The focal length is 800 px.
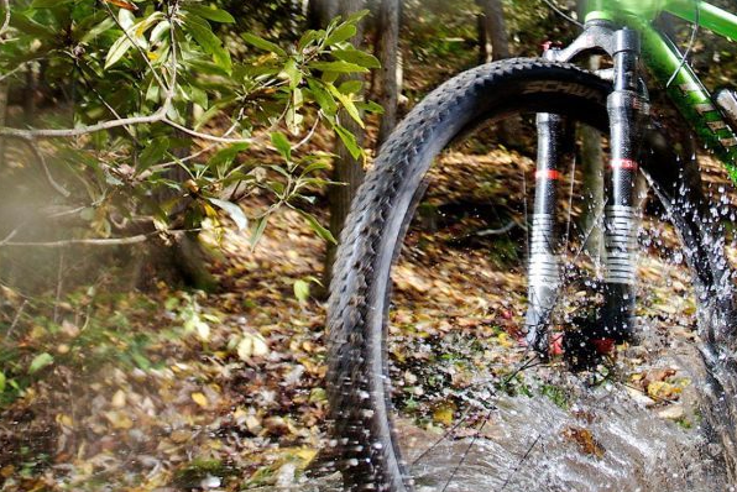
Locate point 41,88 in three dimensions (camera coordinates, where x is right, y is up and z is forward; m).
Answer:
(-1.69, 0.82, 4.15)

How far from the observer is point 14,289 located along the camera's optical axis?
3.72 meters

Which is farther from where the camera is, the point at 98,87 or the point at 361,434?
the point at 98,87

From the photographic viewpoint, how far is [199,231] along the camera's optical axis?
224 centimetres

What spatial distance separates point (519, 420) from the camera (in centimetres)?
183

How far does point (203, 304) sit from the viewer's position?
433 centimetres

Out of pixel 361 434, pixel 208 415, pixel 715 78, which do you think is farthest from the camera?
pixel 715 78

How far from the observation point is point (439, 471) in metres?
1.97

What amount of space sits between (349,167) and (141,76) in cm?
214

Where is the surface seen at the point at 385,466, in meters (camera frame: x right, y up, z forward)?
(0.03, -0.37, 1.35)

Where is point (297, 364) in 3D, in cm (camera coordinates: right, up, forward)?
(-34, -56, 384)

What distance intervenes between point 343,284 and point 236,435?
1.91 meters

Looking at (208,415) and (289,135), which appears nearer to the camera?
(208,415)

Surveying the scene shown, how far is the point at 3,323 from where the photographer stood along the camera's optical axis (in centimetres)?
342

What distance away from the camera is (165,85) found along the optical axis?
191cm

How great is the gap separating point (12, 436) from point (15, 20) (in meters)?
1.75

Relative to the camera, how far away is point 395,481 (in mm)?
1358

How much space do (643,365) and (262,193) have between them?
3768 millimetres

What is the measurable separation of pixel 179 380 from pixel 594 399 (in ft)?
7.20

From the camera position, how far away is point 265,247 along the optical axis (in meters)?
5.12

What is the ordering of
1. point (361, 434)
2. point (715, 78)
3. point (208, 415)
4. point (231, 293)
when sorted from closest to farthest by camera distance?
1. point (361, 434)
2. point (208, 415)
3. point (231, 293)
4. point (715, 78)

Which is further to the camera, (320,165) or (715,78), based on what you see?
(715,78)

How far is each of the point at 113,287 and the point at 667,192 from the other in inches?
118
